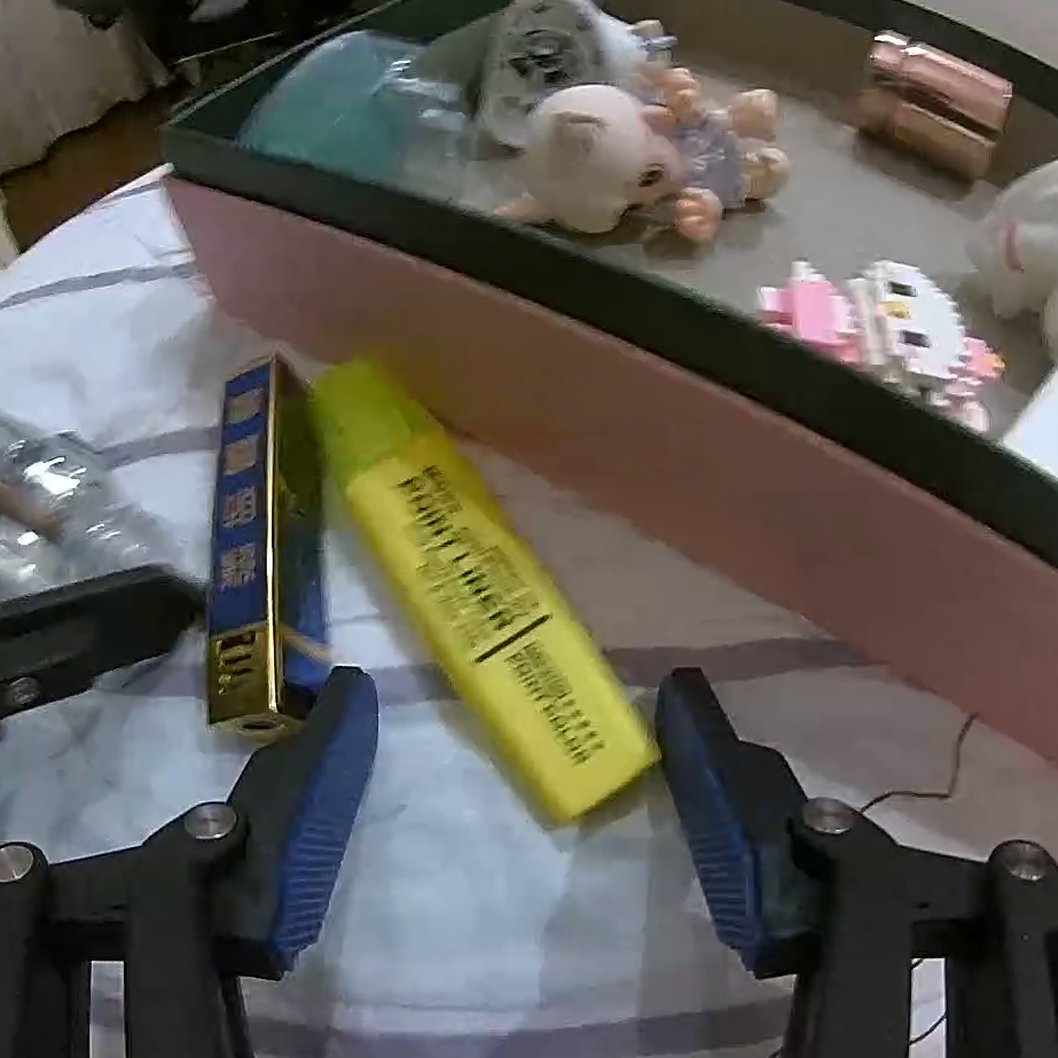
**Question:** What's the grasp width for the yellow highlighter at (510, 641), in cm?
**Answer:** Something like 2.3 cm.

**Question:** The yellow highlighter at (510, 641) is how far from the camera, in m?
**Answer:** Roughly 0.117 m.

